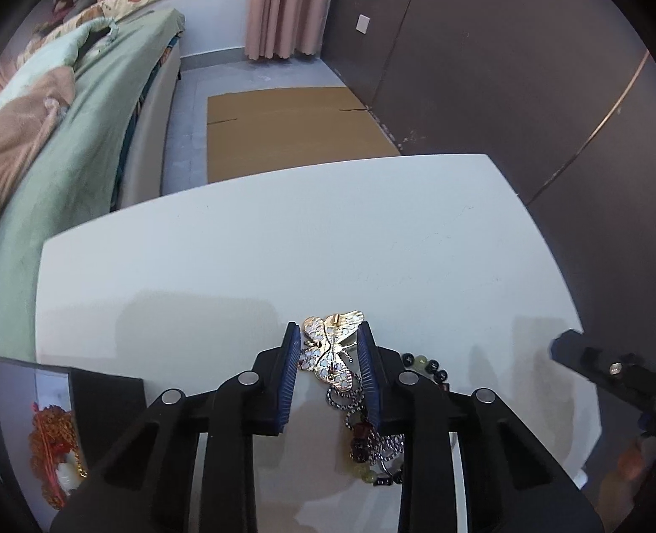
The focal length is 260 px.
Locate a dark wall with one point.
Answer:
(516, 80)

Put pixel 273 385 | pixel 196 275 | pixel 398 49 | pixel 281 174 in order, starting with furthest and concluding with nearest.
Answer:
pixel 398 49 > pixel 281 174 > pixel 196 275 > pixel 273 385

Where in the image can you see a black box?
(103,412)

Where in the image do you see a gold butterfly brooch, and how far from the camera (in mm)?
[331, 349], 126 mm

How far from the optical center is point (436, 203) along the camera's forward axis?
0.19 metres

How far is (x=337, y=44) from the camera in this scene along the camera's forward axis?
39.22 inches

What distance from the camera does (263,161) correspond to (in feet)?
2.50

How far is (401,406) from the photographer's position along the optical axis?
0.220 ft

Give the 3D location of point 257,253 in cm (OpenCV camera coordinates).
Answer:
(-4.0, -0.8, 14.3)

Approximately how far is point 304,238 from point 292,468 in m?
0.13

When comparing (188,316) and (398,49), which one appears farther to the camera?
(398,49)

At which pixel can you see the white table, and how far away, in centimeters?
(284, 248), 14.7 centimeters

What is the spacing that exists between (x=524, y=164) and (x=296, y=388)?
0.66 metres

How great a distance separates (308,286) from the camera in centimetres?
14.0

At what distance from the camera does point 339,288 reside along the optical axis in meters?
0.14

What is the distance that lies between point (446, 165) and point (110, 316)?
0.29 meters

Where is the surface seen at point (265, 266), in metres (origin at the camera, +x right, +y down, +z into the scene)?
(-0.034, 0.000, 0.141)

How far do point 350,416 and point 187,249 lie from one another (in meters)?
0.13

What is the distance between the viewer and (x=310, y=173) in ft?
0.57

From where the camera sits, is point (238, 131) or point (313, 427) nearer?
point (313, 427)

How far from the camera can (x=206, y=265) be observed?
5.28 inches
